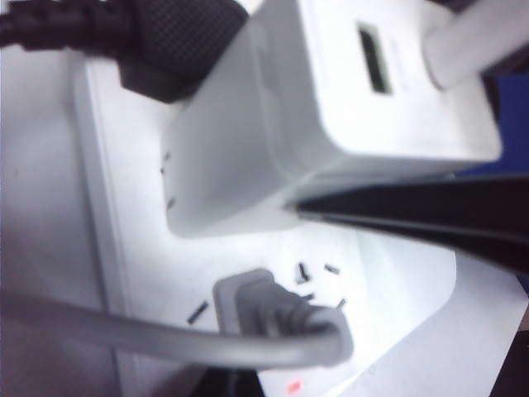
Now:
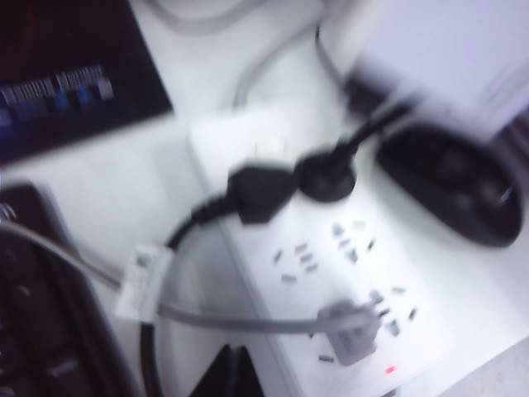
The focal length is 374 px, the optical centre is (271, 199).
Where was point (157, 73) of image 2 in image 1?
out of view
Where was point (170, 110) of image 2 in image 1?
out of view
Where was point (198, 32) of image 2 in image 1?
out of view
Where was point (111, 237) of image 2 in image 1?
out of view
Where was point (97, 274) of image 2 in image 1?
out of view
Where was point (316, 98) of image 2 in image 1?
out of view
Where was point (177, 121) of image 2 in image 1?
out of view
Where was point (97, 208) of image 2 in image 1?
out of view
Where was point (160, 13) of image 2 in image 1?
out of view
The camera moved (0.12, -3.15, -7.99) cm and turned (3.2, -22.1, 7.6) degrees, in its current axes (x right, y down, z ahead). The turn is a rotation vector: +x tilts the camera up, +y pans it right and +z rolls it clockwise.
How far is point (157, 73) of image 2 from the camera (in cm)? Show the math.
Match in image 1: out of view, so can't triangulate
Depth by eye ≈ 27.9 cm
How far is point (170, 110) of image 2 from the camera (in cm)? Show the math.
Match in image 1: out of view, so can't triangulate
Depth by eye ≈ 26.8 cm
